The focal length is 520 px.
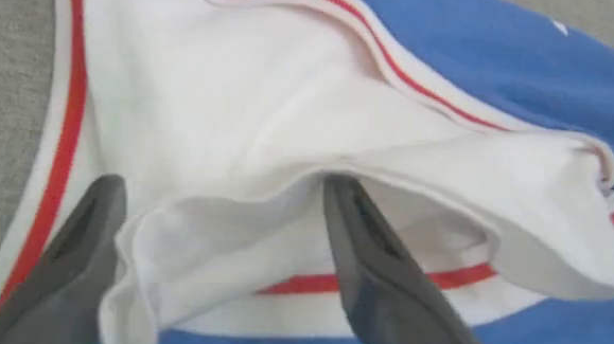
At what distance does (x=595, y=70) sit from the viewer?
0.218 metres

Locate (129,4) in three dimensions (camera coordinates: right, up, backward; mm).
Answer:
(-47, 45, -133)

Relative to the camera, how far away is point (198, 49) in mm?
137

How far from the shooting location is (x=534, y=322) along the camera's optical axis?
166 millimetres

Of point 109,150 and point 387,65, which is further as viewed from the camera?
point 387,65

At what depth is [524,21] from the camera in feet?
0.685

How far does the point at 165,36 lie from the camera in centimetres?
13.4

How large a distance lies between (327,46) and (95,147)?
0.248 ft

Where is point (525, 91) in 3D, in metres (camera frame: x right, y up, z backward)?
(0.073, 0.028, -0.194)

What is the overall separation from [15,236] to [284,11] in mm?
100

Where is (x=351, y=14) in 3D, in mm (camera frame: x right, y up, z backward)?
(13, 49, -165)

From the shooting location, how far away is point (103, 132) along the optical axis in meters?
0.120

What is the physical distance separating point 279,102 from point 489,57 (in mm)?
91

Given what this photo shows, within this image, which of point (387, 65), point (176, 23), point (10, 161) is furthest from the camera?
point (387, 65)

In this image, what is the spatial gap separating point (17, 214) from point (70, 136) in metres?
0.023

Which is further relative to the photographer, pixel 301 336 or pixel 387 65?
pixel 387 65

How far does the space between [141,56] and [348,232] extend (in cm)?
7.1

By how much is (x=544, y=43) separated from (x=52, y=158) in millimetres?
179

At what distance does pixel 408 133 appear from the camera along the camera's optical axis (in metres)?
0.156

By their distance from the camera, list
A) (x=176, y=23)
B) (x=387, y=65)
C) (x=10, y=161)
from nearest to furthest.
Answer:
(x=10, y=161), (x=176, y=23), (x=387, y=65)

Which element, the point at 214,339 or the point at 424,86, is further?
the point at 424,86

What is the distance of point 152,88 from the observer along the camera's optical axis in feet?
0.413

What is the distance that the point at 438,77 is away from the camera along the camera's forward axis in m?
0.178
